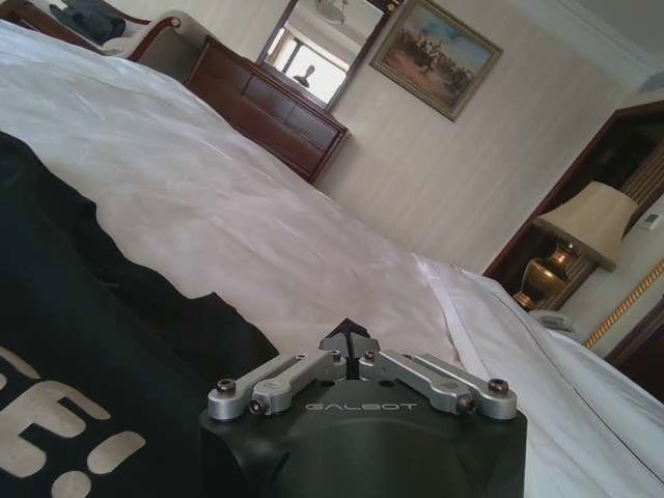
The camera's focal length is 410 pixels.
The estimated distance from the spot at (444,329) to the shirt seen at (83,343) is 70 centimeters.
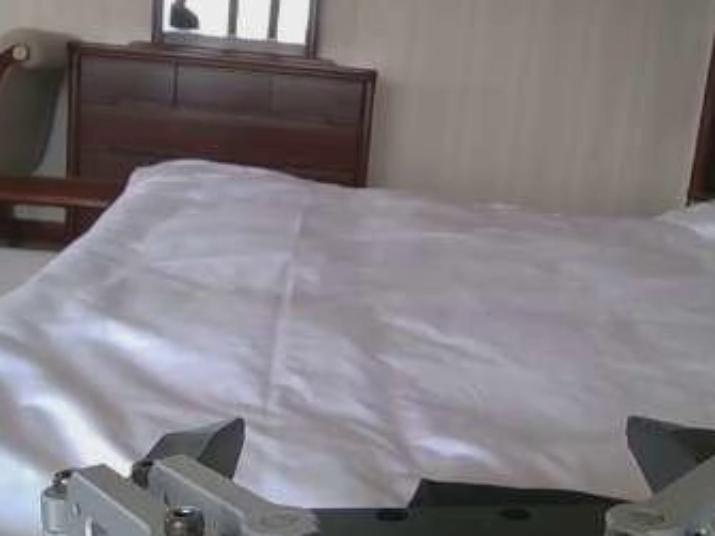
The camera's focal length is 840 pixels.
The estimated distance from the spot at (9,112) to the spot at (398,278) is 247 centimeters.
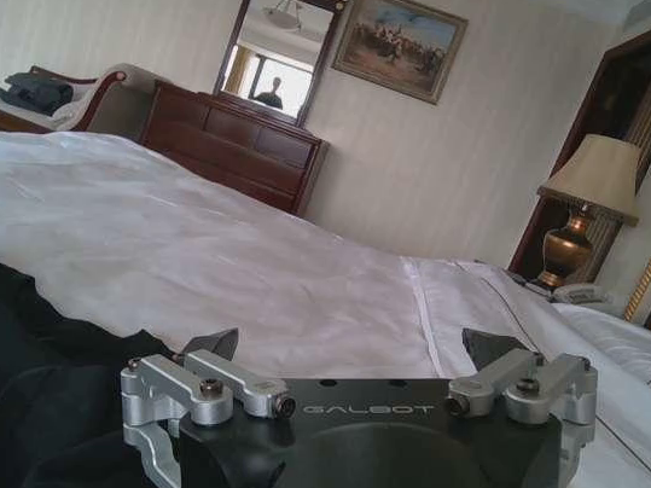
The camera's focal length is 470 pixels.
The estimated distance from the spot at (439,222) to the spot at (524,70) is 122 centimeters.
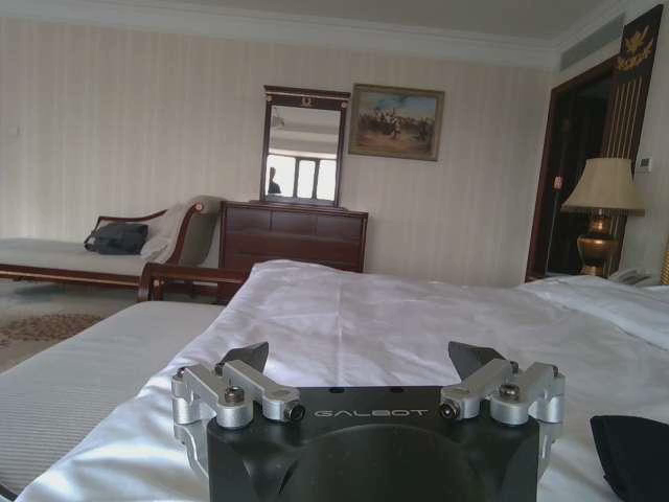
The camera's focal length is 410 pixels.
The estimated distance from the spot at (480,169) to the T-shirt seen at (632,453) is 359 centimeters.
